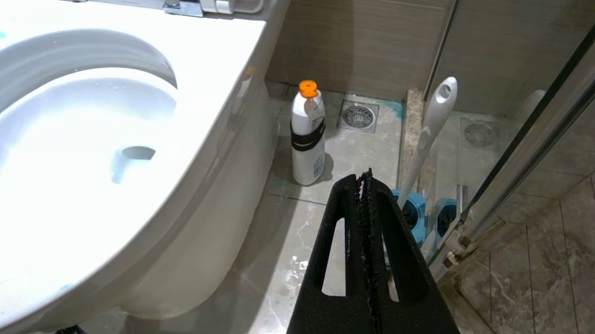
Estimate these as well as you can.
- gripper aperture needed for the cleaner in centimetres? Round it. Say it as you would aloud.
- Seven centimetres
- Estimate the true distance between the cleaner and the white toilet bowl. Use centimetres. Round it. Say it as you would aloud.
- Forty centimetres
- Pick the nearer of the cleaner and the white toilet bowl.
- The white toilet bowl
